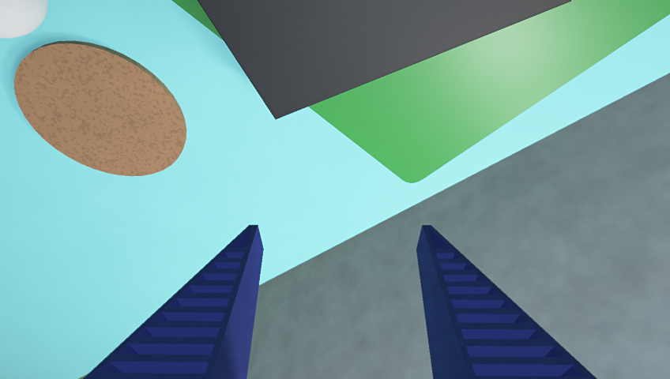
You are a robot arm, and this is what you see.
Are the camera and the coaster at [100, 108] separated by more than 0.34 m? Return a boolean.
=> false
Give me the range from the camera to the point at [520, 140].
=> 0.266 m
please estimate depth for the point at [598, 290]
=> 0.486 m
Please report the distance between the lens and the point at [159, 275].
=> 0.380 m
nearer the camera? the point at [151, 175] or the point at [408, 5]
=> the point at [408, 5]
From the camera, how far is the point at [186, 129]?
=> 0.251 m
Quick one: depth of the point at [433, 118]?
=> 0.250 m
